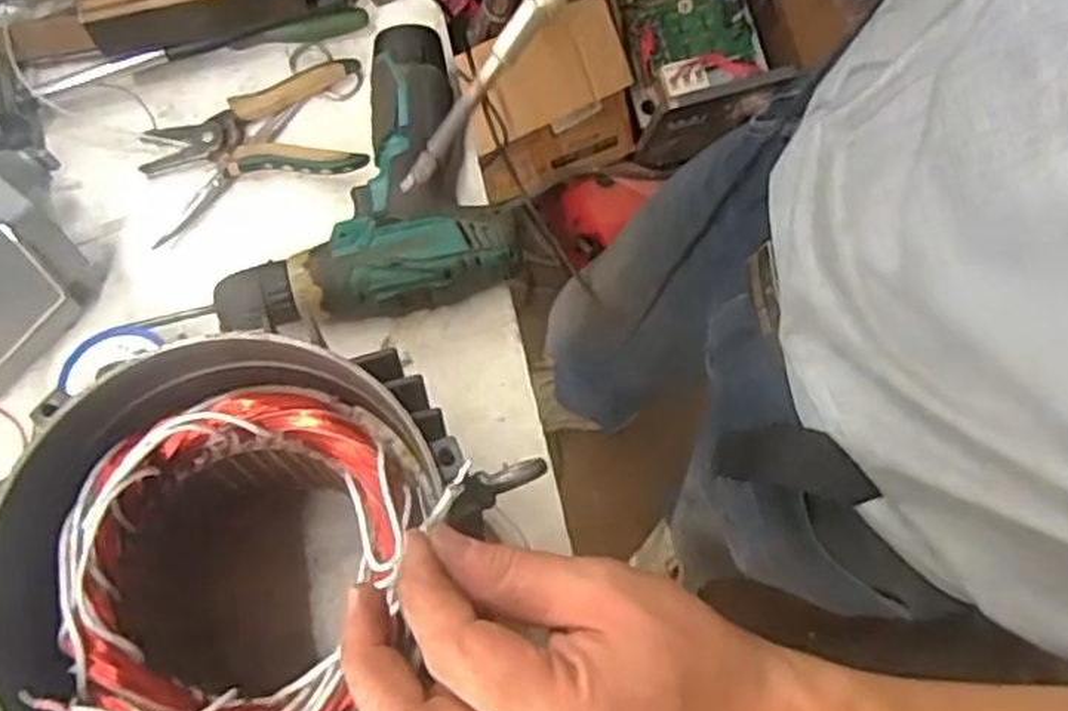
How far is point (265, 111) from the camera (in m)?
0.574
